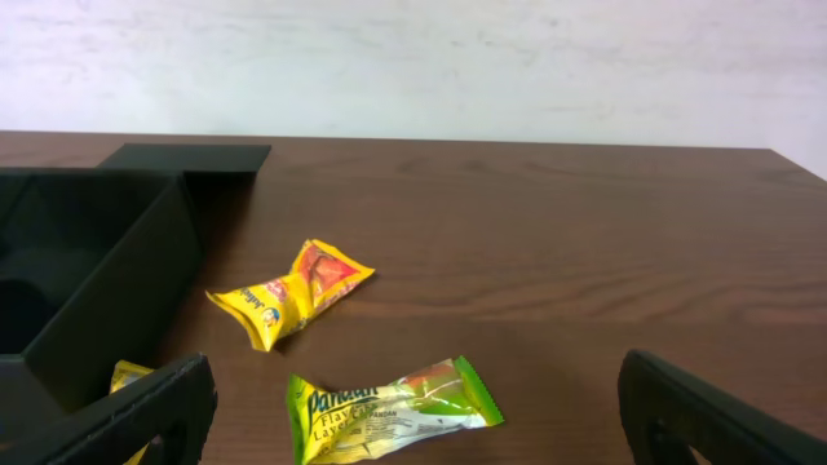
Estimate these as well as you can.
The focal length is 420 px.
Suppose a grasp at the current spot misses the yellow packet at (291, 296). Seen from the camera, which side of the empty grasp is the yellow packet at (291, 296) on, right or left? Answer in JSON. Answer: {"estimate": "left"}
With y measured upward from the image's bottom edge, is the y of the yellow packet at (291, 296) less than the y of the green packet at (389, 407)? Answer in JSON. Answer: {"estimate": "no"}
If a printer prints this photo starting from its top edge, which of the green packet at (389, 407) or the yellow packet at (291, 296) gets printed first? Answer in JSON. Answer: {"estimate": "the yellow packet"}
